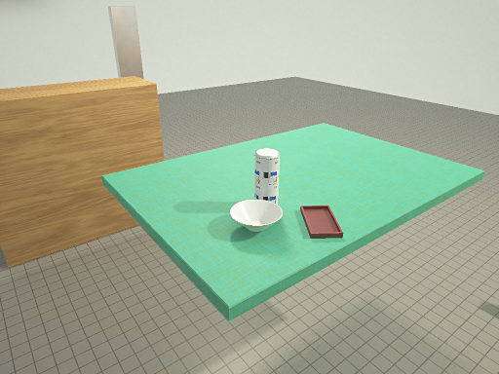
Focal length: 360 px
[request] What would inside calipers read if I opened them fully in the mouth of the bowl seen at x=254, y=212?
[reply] 4.0 in.
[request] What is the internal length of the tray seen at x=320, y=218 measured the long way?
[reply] 4.2 in.
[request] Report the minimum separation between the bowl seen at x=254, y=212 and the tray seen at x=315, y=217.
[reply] 2.2 in.
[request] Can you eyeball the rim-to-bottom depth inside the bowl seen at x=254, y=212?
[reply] 1.3 in.
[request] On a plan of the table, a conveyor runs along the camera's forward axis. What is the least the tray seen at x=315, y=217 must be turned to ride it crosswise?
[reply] 87 deg.
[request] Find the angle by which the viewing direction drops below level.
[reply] 26 deg.
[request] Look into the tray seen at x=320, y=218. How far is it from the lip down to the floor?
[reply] 0.3 in.
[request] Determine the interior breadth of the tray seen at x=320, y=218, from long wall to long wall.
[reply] 2.2 in.
